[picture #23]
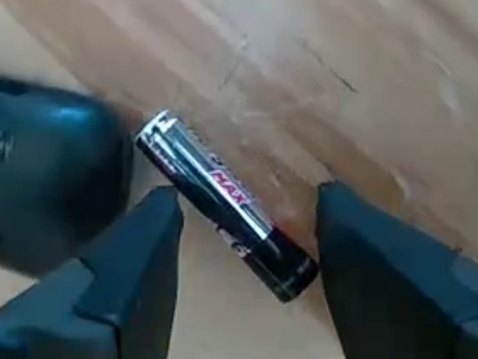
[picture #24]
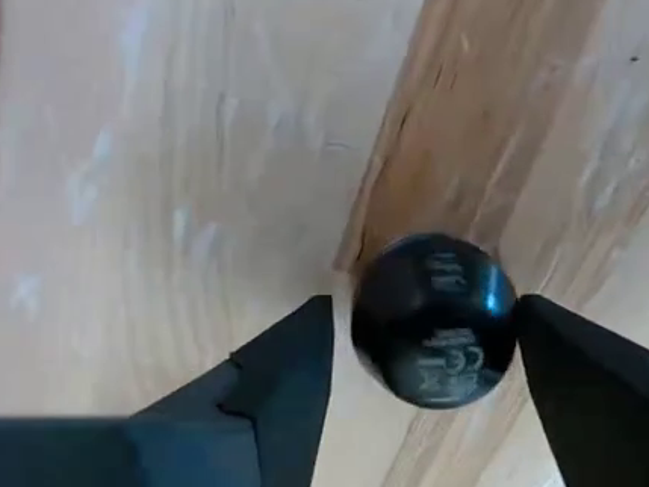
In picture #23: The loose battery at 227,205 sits 92 millimeters from the camera.
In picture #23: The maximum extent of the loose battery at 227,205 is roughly 39 millimeters.
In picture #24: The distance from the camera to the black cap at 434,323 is 92 millimeters.
